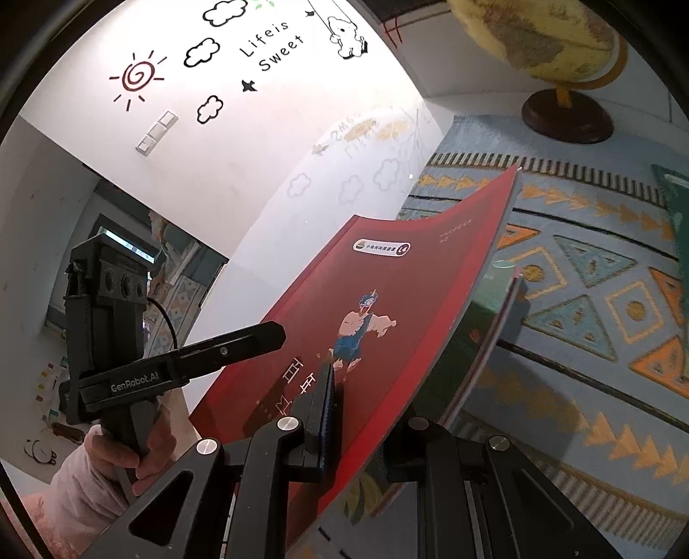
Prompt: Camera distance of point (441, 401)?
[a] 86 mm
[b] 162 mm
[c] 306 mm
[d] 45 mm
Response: [b]

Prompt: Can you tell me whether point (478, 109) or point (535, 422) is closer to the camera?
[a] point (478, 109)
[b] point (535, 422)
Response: [b]

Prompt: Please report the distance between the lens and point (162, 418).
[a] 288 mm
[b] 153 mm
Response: [b]

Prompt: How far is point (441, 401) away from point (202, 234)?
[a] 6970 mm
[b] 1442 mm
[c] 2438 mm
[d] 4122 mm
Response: [b]

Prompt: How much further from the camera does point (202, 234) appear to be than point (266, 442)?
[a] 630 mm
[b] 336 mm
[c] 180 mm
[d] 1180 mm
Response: [d]

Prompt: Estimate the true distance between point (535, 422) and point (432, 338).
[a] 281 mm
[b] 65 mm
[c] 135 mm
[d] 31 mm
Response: [c]

